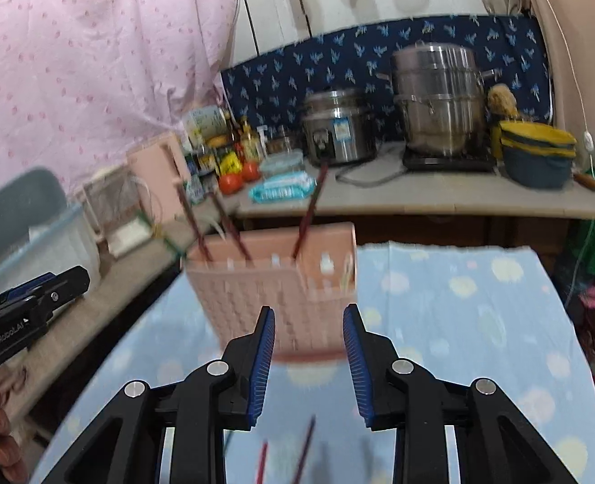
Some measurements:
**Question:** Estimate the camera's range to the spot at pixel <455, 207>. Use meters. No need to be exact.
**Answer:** 0.53 m

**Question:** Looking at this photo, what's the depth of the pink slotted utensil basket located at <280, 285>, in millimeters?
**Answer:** 266 mm

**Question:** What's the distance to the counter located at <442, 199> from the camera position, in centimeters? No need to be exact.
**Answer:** 57 cm

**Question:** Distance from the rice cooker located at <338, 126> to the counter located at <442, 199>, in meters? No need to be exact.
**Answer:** 0.43 m

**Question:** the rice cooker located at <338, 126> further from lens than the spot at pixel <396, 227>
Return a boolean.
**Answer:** true

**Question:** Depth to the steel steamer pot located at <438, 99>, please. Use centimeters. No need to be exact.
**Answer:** 60 cm

